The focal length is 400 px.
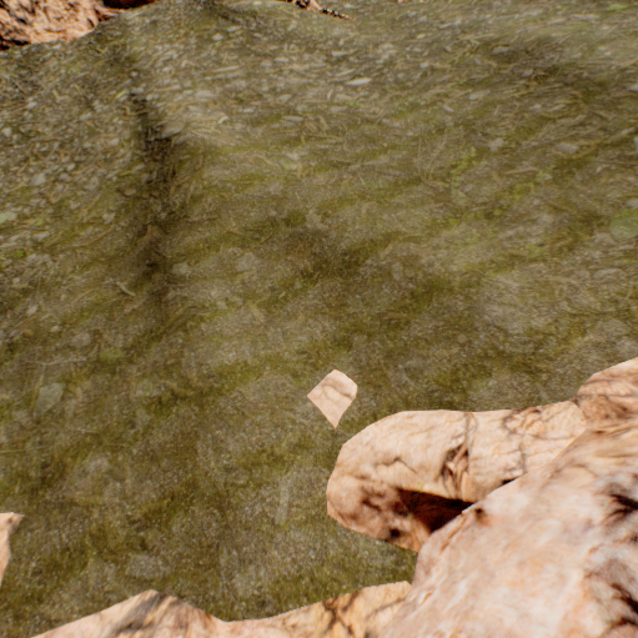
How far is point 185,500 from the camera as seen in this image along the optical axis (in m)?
10.8

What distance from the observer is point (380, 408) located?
11565 mm

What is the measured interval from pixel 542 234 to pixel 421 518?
34.7 ft

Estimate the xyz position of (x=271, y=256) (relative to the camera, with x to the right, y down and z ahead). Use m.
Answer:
(-1.89, -2.51, 16.25)

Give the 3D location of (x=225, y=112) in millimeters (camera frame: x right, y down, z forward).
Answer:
(-5488, -12123, 24009)

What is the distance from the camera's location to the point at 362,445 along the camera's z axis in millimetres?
10733

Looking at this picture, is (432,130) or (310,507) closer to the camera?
(310,507)

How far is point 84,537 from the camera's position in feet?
36.2

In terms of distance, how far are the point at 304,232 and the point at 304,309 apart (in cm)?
384

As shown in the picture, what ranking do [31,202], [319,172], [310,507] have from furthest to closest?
1. [31,202]
2. [319,172]
3. [310,507]

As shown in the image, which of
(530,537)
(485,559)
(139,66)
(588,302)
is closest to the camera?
(530,537)

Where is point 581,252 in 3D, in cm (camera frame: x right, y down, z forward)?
(864, -217, 1305)

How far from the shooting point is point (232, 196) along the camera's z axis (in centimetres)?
1833

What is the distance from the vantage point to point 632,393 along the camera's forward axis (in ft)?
30.2

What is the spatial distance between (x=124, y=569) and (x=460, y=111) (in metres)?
23.4

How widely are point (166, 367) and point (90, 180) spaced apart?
1589 centimetres

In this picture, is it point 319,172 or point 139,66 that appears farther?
point 139,66

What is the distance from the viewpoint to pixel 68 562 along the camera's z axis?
424 inches

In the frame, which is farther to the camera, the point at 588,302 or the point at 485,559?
the point at 588,302

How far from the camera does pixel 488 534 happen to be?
788cm

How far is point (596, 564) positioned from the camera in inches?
211

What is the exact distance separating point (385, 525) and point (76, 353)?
516 inches

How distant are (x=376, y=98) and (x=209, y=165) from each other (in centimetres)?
1134
